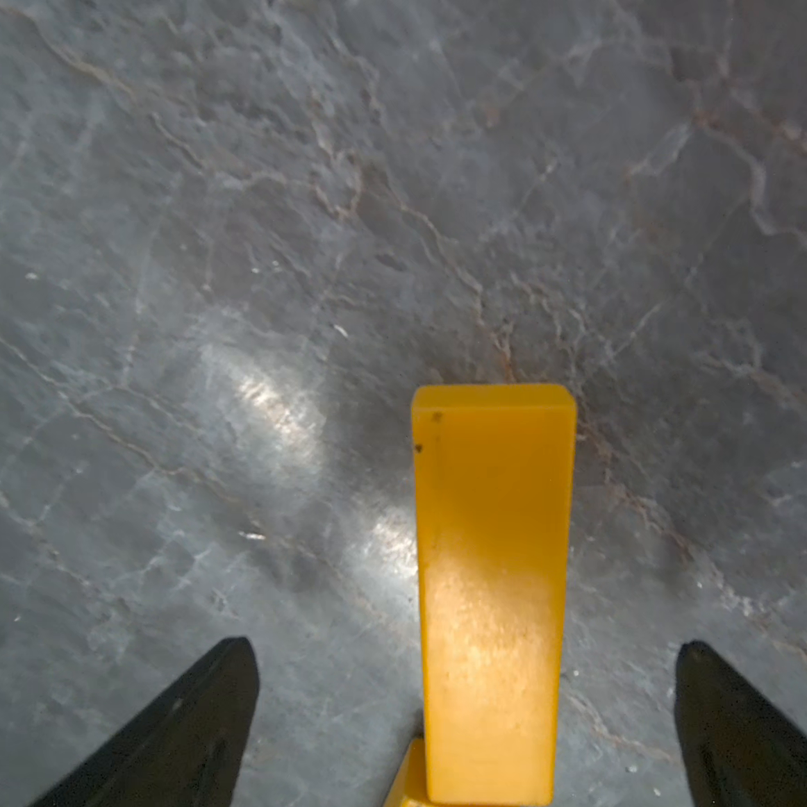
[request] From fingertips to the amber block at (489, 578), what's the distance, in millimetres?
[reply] ~20 millimetres.
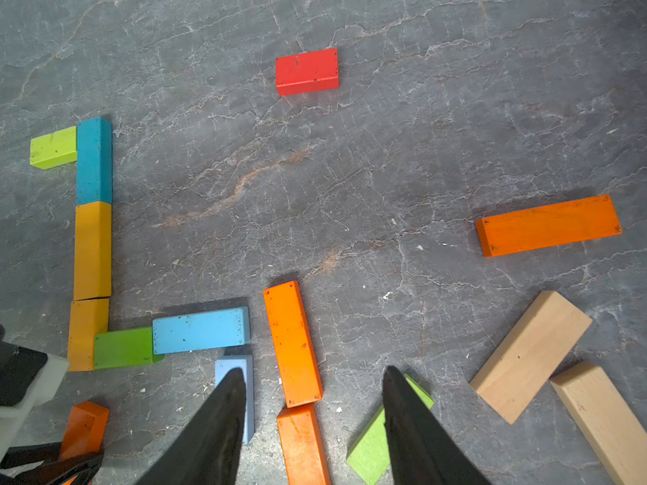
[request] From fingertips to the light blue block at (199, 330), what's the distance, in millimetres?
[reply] ~178 millimetres.
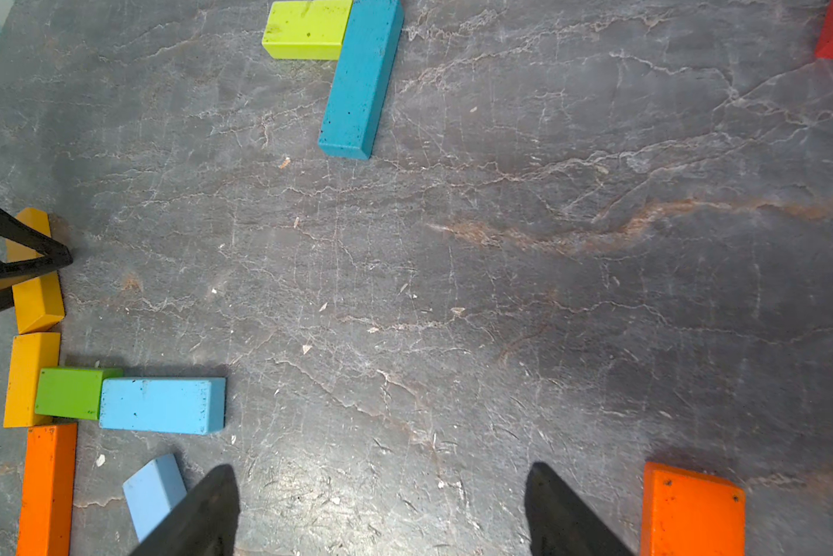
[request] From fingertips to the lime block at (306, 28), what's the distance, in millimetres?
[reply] ~252 millimetres.
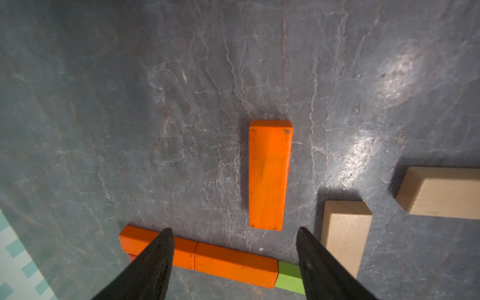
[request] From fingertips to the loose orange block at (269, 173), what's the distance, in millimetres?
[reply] ~50 millimetres.
